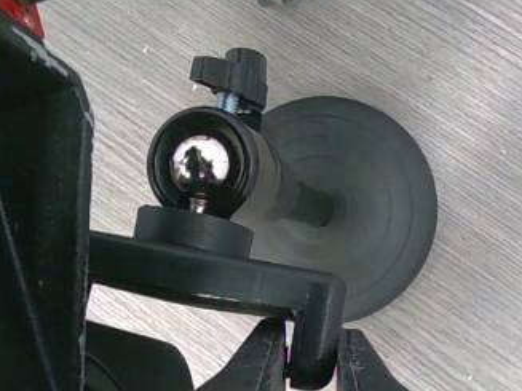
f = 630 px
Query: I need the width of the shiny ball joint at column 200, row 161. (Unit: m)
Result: 0.013 m
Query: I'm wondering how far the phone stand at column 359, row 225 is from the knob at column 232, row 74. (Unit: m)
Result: 0.165 m
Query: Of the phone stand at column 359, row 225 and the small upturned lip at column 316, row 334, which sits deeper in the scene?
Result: the phone stand
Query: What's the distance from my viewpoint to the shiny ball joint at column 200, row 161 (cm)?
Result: 13.9 cm
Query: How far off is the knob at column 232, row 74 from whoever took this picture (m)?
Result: 0.146 m
